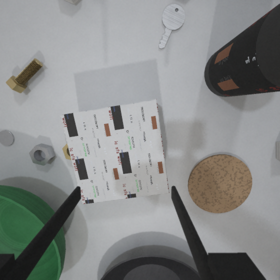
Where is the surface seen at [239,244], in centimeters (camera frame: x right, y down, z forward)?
(15.6, 16.3, 26.2)

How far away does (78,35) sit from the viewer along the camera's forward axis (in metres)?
0.209

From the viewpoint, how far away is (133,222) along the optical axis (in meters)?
0.260

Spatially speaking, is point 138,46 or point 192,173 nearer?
point 138,46

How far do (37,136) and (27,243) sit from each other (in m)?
0.177

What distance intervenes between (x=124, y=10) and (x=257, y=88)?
17.4 centimetres

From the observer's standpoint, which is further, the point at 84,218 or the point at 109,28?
the point at 84,218

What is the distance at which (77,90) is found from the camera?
22.3cm

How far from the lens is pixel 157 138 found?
7.02 inches

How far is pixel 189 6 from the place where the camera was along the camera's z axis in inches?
7.85

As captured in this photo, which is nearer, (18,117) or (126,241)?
(18,117)

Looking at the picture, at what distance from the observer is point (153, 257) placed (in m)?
0.247

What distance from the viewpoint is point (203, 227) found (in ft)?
0.848

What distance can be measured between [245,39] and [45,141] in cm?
25.4

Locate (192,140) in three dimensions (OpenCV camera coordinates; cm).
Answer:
(7.2, 0.0, 23.2)

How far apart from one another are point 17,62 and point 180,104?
21.9 cm

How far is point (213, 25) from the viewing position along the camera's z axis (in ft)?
0.665
